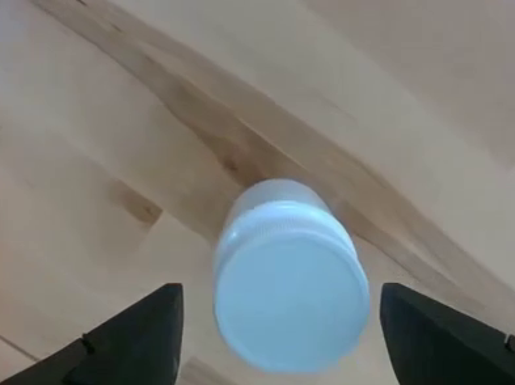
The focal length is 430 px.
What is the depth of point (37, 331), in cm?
17.9
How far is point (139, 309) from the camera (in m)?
0.089
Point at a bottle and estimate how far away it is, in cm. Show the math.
Position in the image: (291, 278)
Opposite edges: (214, 275), (364, 275)
Apparent size = 364 - 214 = 150 px
Actual size: about 3.5 cm
Distance = focal length * actual size / apparent size = 430 * 3.5 / 150 = 10.0 cm
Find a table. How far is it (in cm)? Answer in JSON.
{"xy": [464, 156], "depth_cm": 16.0}
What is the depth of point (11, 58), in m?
0.153
